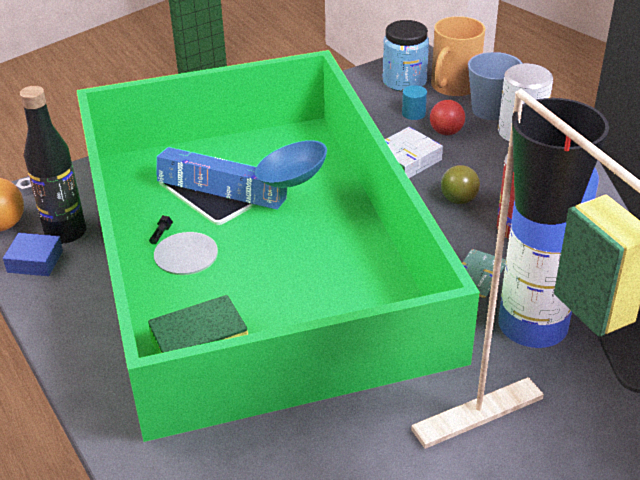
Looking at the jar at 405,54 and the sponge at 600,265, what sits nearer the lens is the sponge.
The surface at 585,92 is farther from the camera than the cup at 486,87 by 6 feet.
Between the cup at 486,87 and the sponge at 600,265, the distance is 3 feet.
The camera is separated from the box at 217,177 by 5 feet.
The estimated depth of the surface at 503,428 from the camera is 4 feet.
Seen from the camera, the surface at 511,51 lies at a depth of 12 feet.
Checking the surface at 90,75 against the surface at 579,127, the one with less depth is the surface at 579,127.
